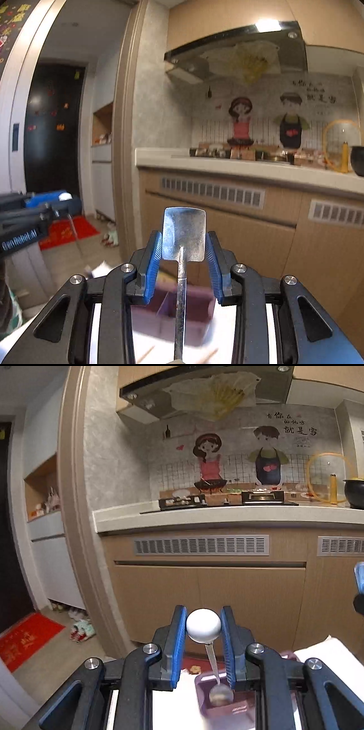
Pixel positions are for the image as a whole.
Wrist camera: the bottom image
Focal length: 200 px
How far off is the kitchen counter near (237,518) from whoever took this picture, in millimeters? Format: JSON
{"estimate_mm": 666}
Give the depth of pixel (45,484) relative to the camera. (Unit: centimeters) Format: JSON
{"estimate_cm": 163.5}
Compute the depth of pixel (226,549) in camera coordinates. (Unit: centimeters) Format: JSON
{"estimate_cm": 73.6}
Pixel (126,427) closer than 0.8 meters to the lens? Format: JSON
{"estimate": false}
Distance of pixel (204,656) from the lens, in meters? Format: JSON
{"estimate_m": 0.974}
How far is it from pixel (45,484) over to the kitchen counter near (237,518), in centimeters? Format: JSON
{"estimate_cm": 201.9}
